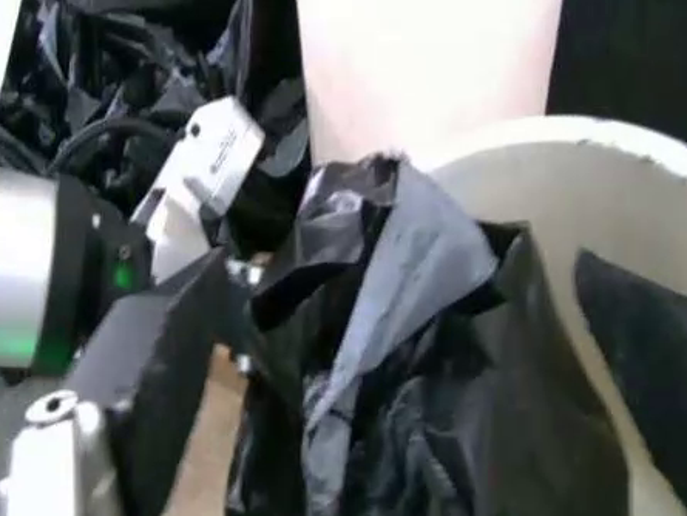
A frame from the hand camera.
Which of the spot at pixel [127, 195] or the spot at pixel [541, 57] is the shorter distance from the camera?
the spot at pixel [541, 57]
What margin of depth does the spot at pixel [119, 186] have over the spot at pixel [375, 17]? A rough figure will do.
around 143 millimetres
Depth reading at the spot at pixel [87, 56]? A rough figure will do.
around 785 millimetres
